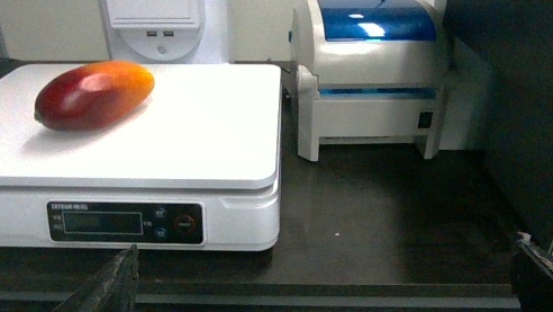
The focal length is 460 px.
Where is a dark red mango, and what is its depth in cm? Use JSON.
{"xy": [93, 96], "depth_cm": 40.8}
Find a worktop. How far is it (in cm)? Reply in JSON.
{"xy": [379, 217], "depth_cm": 46.4}
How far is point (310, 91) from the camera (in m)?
0.512
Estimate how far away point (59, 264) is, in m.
0.388
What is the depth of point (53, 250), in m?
0.402
